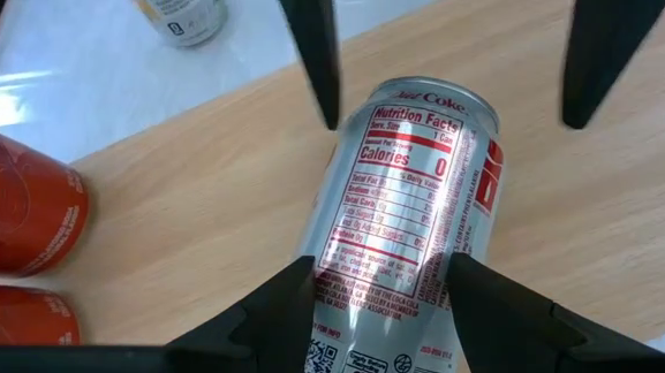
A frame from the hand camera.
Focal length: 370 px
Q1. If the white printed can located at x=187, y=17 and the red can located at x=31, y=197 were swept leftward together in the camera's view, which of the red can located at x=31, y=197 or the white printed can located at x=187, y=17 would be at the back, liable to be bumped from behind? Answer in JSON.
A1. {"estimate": "the white printed can"}

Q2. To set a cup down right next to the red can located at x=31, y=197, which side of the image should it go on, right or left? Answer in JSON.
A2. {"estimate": "left"}

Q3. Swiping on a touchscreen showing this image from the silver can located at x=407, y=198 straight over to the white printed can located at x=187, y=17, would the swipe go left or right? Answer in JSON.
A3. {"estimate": "left"}

